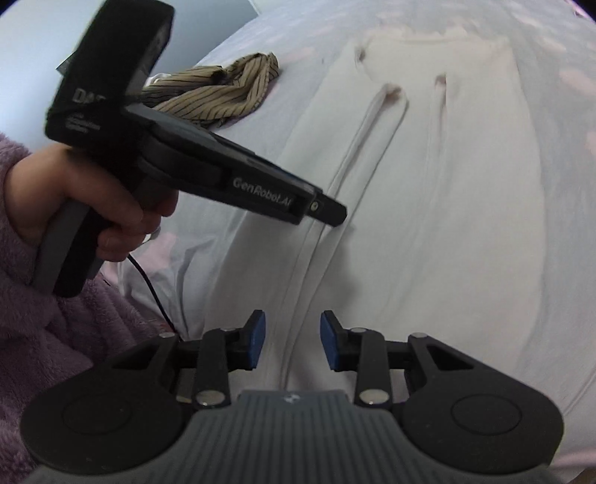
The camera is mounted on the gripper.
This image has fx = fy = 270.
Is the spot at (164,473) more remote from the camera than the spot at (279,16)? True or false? False
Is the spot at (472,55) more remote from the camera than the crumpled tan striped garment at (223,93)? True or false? False
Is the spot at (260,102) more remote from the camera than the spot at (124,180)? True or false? True
